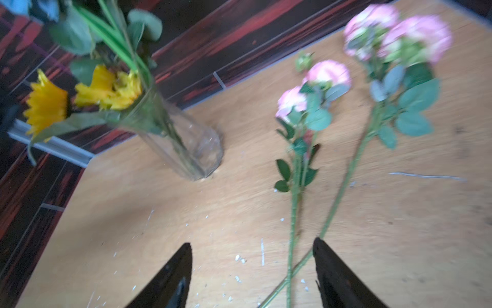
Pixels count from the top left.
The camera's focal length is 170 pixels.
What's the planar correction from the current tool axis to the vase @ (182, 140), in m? left 0.124 metres, then down 0.033 metres
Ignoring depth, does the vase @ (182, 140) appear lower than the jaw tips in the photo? no
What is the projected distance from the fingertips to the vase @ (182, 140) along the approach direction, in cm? about 22.4 centimetres
